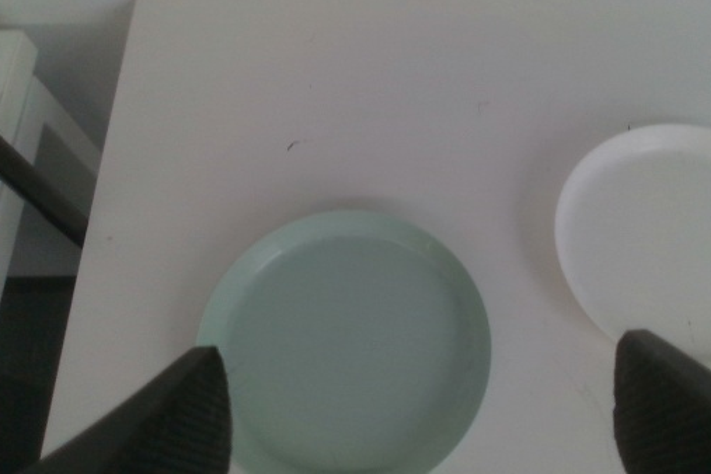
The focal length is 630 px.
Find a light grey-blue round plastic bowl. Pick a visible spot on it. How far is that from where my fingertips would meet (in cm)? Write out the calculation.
Where the fingertips would meet: pixel (433, 377), depth ≈ 11.9 cm
Light grey-blue round plastic bowl: pixel (345, 320), depth ≈ 42.3 cm
Forward = object depth - fingertip depth = 42.3 - 11.9 = 30.4 cm
Right of the fingertips ≈ -4.9 cm
Down from the fingertips ≈ 3.5 cm
Total distance = √(forward² + right² + down²) = √(30.4² + (-4.9)² + 3.5²) = 31.0 cm
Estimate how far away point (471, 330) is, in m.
0.419
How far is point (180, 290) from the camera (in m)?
0.434
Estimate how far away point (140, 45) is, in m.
0.532
